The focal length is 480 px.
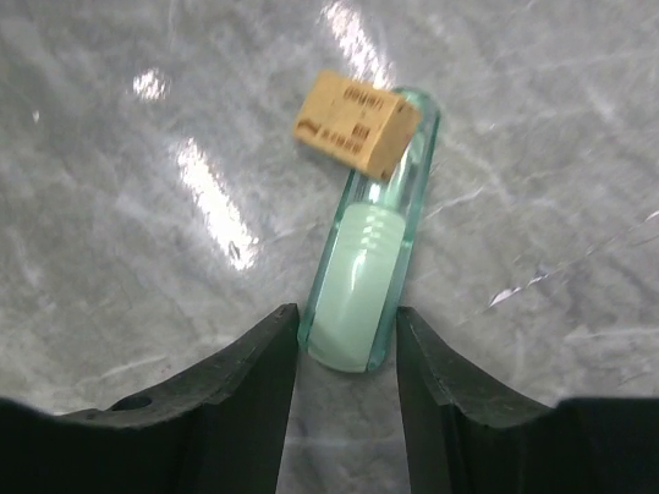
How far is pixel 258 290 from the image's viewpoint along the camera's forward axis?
0.156 metres

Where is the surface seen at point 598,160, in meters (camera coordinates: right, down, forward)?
(0.085, -0.027, 0.146)

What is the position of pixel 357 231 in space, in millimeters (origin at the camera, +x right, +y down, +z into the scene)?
(8, -4, 140)

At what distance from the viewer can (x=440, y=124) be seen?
15.0cm

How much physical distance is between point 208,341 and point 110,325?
33 millimetres

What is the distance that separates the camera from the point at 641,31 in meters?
0.144

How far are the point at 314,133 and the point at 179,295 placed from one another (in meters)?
0.068

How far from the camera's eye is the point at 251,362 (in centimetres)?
9.8

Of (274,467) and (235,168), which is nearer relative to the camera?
(274,467)

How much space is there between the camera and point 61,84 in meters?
0.162

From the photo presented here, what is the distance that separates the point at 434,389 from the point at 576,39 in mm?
125

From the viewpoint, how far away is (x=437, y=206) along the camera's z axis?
5.93 inches

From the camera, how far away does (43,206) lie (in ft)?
0.534

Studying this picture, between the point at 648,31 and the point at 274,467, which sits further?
the point at 648,31

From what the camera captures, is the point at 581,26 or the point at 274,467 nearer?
the point at 274,467

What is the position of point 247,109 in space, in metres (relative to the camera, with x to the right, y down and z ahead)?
(-0.026, -0.044, 0.156)

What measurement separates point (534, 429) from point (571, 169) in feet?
0.426

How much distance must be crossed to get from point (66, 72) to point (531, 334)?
17.2 centimetres

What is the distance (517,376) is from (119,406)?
11.9cm

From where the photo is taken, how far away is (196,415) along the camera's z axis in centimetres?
6.9

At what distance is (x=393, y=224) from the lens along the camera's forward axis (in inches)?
5.52
